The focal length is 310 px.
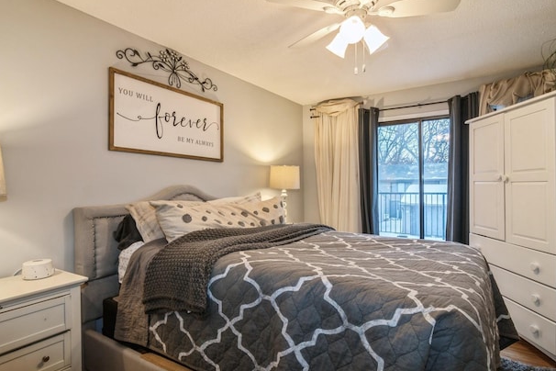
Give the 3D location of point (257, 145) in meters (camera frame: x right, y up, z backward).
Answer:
(-0.24, 0.46, -3.60)

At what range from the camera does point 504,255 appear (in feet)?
8.37

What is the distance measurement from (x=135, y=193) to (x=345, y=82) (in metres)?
2.49

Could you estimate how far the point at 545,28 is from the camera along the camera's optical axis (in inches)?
91.7

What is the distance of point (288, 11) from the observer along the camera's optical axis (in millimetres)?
2046

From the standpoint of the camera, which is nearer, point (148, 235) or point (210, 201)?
point (148, 235)

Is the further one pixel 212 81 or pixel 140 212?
pixel 212 81

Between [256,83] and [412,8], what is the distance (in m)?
2.06

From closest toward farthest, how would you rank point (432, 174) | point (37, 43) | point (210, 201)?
point (37, 43), point (210, 201), point (432, 174)

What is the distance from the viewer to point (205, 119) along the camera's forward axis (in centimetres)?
291

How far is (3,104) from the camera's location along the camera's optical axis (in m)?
1.69

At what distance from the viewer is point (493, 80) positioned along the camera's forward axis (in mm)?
3292

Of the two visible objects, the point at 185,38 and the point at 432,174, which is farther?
the point at 432,174

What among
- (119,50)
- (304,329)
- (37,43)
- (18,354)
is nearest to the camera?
(304,329)

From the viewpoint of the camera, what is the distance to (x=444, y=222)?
3724 mm

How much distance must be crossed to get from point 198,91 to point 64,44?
1.09 m

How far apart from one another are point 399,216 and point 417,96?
1.50 meters

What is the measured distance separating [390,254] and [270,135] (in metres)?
2.43

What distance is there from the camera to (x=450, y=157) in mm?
3462

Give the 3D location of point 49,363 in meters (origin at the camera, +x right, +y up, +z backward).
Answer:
(-1.10, -0.85, -1.50)

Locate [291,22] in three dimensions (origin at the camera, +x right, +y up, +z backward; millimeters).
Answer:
(93, 1143, -2188)

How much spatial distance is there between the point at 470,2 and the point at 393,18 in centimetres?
46

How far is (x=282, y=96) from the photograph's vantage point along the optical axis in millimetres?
4048
